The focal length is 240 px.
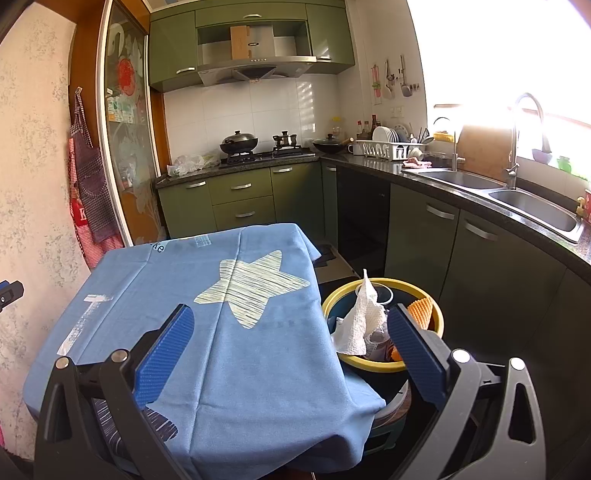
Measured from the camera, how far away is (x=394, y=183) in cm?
92.7

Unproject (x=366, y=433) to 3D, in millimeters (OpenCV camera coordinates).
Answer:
(94, 251, 218)

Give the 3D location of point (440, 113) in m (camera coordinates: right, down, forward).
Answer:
(0.921, -0.800, 1.117)

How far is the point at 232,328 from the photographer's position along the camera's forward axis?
13.06 inches

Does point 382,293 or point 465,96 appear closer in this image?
point 382,293

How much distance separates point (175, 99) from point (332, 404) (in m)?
2.401

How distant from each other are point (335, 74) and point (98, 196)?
230.4 centimetres

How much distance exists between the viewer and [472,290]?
583mm

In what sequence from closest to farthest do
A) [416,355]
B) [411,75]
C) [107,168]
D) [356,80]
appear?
1. [416,355]
2. [107,168]
3. [411,75]
4. [356,80]

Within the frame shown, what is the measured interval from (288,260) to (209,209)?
1356 mm

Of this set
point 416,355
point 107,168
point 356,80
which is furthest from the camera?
point 356,80

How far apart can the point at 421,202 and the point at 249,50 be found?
1.764 m

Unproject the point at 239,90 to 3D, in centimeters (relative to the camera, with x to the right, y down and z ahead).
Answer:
(-51.0, -139.4, 181.6)

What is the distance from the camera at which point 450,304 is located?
2.273 ft

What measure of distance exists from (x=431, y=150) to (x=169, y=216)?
190.4 centimetres

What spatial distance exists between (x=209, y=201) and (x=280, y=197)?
0.539 m

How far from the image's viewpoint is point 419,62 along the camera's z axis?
104.4 centimetres

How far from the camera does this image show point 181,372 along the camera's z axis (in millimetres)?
253

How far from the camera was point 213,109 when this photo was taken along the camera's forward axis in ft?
5.996

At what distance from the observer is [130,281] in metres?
0.462

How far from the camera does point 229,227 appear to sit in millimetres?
1762

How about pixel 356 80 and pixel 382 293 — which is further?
pixel 356 80

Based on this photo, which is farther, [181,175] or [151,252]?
[181,175]
